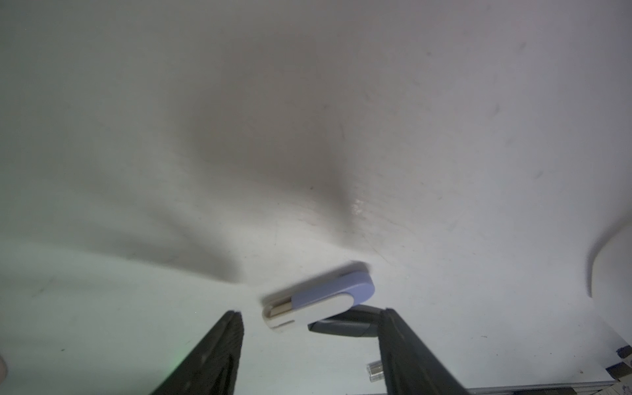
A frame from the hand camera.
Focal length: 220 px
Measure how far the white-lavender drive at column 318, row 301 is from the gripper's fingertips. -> About 0.7 inches.
